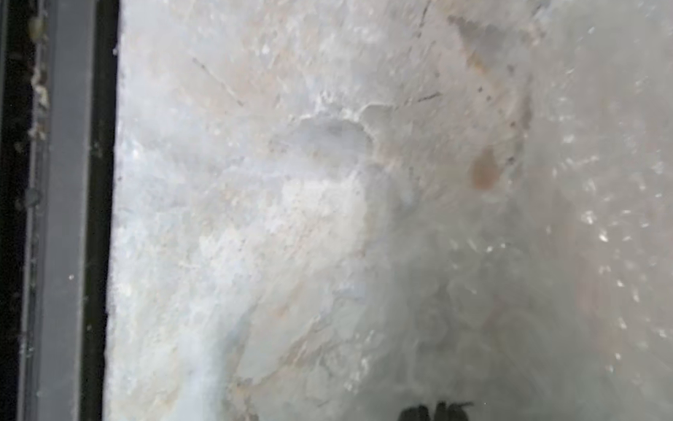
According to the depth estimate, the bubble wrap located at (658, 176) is 15cm from the camera.
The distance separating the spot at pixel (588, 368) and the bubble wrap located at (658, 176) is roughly 6cm.
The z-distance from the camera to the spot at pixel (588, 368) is 15cm.
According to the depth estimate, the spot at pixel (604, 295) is 15cm from the camera.
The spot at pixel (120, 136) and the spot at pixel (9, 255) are 3cm apart.
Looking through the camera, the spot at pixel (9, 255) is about 12cm away.
